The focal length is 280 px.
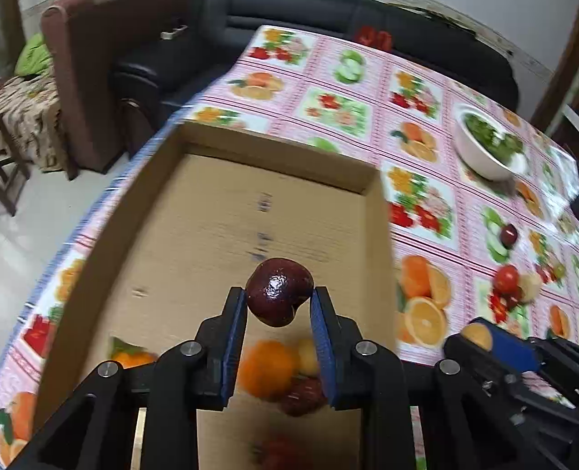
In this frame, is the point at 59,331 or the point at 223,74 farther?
the point at 223,74

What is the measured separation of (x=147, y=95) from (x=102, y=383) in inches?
48.17

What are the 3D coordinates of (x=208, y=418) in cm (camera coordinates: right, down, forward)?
(-4.9, 11.6, 14.2)

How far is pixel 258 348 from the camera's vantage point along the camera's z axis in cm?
14.8

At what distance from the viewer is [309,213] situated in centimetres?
24.9

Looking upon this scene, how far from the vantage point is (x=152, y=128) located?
108.7 centimetres

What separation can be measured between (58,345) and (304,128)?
0.328 m

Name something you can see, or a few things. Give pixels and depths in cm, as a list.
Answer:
- dark red plum (279, 298): 11.0 cm
- shallow cardboard tray (376, 216): 23.9 cm

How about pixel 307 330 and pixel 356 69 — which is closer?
pixel 307 330

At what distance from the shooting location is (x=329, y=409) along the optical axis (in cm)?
15.9

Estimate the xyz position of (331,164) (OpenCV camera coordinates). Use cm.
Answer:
(3.9, -6.6, 25.6)

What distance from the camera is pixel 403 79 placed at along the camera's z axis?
0.404 m

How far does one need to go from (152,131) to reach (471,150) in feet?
4.002

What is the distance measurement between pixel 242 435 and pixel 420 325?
16.1 centimetres

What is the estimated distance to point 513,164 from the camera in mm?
321

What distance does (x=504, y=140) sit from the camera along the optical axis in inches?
12.11

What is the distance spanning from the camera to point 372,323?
0.627 ft

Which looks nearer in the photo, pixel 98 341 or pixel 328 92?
pixel 98 341
